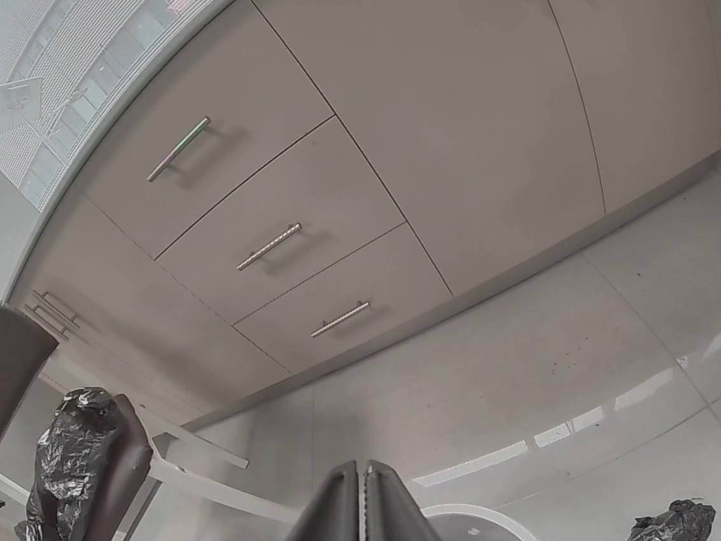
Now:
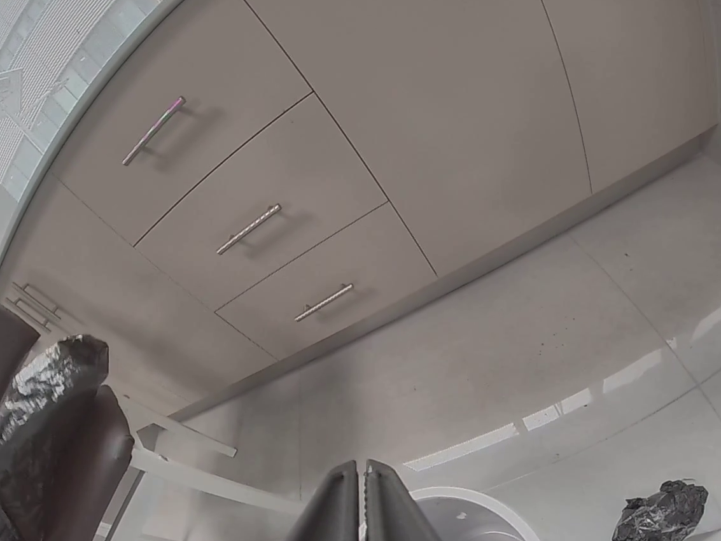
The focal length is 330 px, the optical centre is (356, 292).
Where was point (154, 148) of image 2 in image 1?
[178, 166]
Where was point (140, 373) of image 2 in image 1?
[155, 383]
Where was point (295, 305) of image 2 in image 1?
[312, 321]
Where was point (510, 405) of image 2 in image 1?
[523, 422]
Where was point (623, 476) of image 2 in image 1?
[633, 494]
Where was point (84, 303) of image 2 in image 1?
[103, 313]
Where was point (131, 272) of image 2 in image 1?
[151, 285]
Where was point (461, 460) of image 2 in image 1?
[473, 477]
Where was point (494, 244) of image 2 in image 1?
[509, 264]
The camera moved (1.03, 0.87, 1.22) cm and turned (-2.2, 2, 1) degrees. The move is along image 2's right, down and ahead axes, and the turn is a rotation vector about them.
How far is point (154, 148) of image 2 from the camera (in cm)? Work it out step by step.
Match in image 1: (178, 166)
Lens distortion: too large to triangulate
Estimated depth ≈ 45.3 cm
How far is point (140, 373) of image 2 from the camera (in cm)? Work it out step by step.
Match in image 1: (155, 383)
Lens distortion: too large to triangulate
Estimated depth ≈ 82.5 cm
